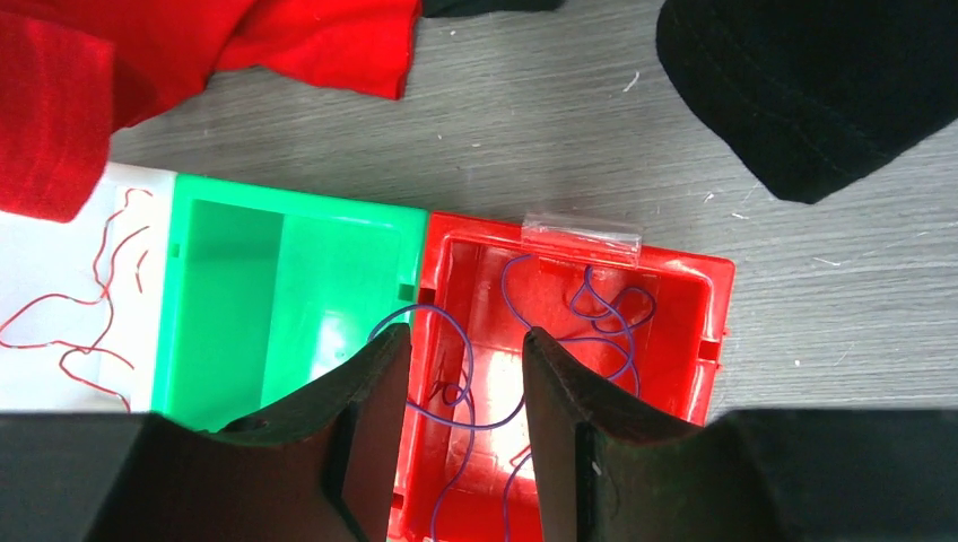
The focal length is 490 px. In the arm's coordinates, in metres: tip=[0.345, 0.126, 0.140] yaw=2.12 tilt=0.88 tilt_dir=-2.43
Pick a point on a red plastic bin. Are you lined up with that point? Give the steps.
Red plastic bin: pixel (470, 514)
Going straight down, the gripper lands at: (511, 307)
Error right in the image: about -0.021 m
Error up in the image: about -0.111 m
Image right, in the arm's axes = (cos(yaw), sin(yaw)) = (cos(2.12), sin(2.12)) = (-0.522, 0.853)
Image up, in the arm's axes = (-sin(yaw), cos(yaw)) = (-0.853, -0.522)
Move = error right * image right + error up * image up = -0.021 * (-0.522, 0.853) + (-0.111) * (-0.853, -0.522) = (0.106, 0.040) m
Goal = tip + move = (0.345, 0.126) + (0.106, 0.040) = (0.451, 0.166) m
Length of the move = sqrt(0.106^2 + 0.040^2) = 0.113 m
Lined up (within 0.02 m)? 0.113 >= 0.02, so no
